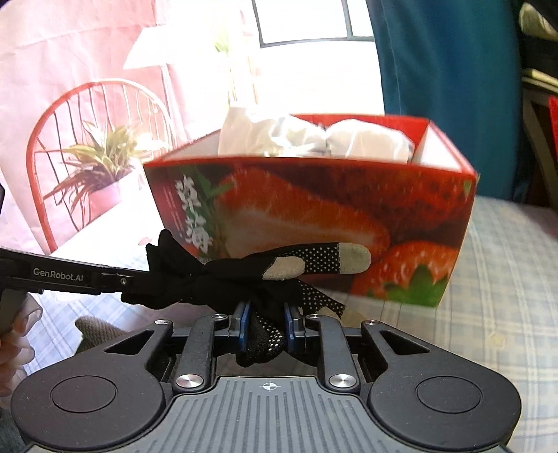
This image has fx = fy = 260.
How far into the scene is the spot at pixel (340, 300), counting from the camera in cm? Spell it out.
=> Twenty-three centimetres.
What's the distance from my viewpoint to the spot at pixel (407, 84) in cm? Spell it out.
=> Thirty-five centimetres.
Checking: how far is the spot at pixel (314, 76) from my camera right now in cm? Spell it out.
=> One hundred sixty-four centimetres.
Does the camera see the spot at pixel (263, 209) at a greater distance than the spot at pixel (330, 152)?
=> No.
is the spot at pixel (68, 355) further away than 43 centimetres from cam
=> No.
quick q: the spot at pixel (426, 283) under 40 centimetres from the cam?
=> Yes.
